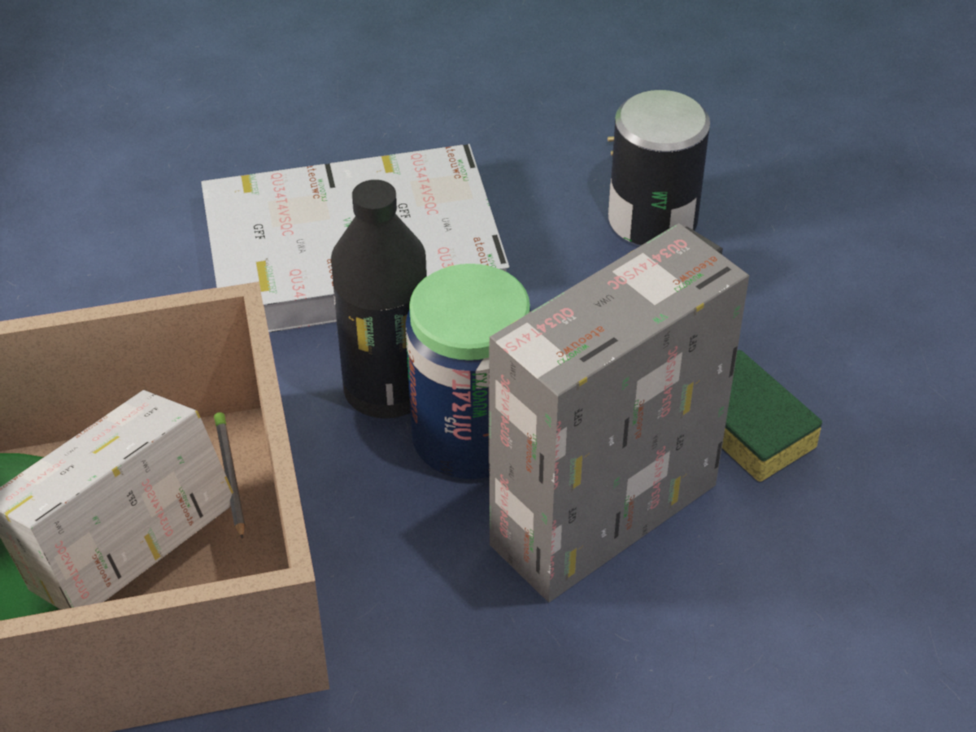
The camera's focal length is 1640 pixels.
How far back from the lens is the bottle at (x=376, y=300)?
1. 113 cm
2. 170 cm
1.

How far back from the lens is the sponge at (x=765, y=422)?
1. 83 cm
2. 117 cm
2.

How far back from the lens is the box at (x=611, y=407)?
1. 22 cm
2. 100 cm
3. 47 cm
2.

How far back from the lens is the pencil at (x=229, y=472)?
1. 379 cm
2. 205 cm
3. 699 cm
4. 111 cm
4.

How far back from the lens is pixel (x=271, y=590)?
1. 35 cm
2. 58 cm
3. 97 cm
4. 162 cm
3.

